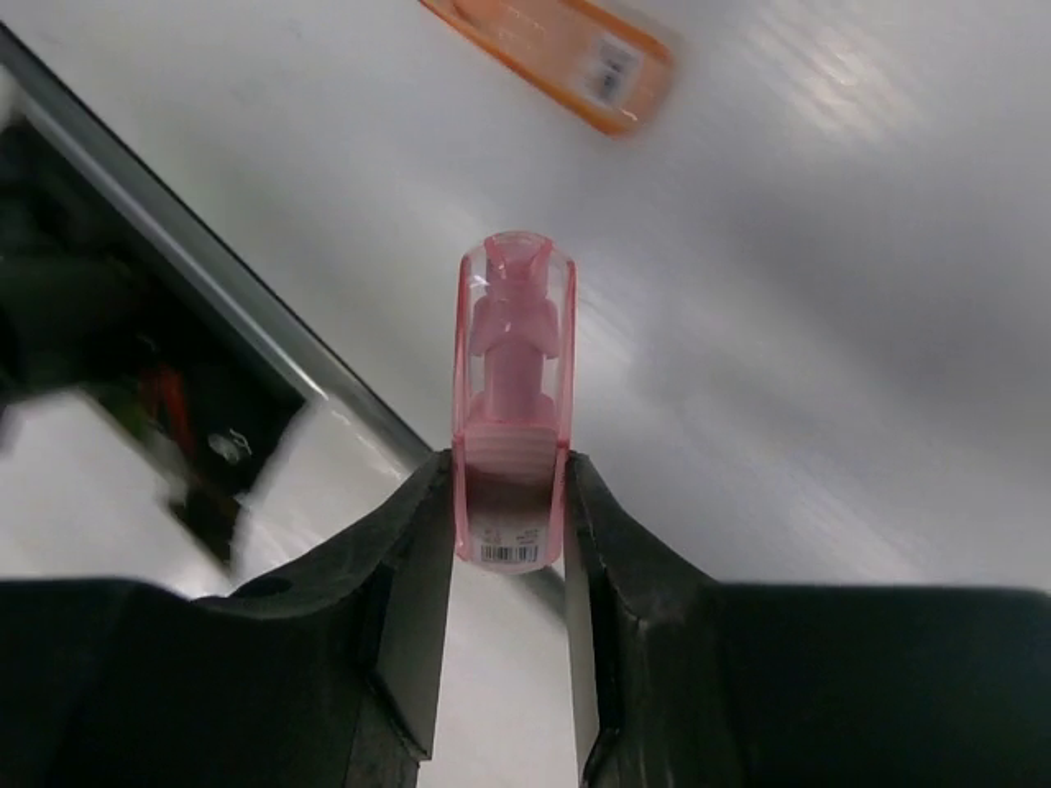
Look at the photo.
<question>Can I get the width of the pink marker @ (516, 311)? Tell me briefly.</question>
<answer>The breadth of the pink marker @ (516, 311) is about 0.024 m.</answer>
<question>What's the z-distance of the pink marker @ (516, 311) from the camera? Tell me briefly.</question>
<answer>The distance between the lens and the pink marker @ (516, 311) is 0.118 m.</answer>
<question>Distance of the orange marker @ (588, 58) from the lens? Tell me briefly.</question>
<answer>The distance from the camera to the orange marker @ (588, 58) is 0.171 m.</answer>
